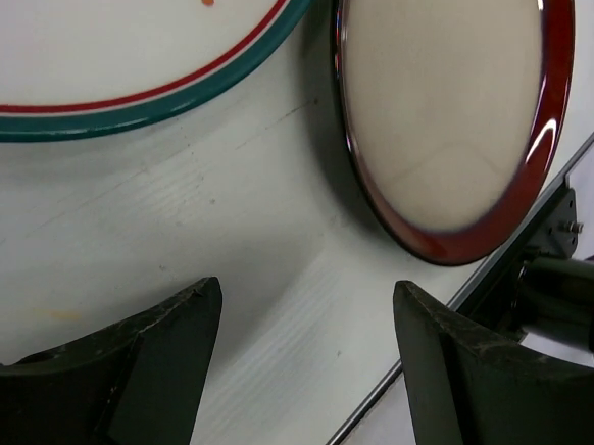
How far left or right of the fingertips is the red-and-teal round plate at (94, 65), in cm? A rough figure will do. 5 centimetres to the left, more or less.
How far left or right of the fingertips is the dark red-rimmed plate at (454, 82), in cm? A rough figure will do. 8 centimetres to the right, more or less.
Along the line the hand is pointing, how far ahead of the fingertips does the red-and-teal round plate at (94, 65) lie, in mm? 19 millimetres along the approach axis.
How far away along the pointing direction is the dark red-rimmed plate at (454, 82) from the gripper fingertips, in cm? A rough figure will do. About 13 centimetres.
